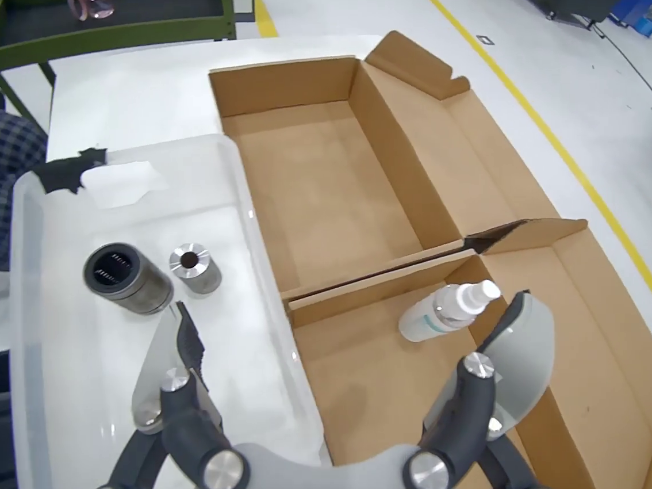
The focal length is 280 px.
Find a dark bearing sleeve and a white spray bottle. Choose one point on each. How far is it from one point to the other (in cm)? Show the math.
Dark bearing sleeve: at (128, 279), depth ≈ 23.6 cm
White spray bottle: at (441, 316), depth ≈ 23.8 cm
Gap in the image plane ≈ 27.6 cm
Depth gap = 23.8 - 23.6 = 0.2 cm
Distance = √(gap in the image plane² + depth gap²) = √(27.6² + 0.2²) = 27.6 cm
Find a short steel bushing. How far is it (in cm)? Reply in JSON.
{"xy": [191, 267], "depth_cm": 26.7}
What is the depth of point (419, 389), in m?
0.304
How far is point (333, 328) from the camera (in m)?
0.315
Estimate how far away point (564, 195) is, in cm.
136.0
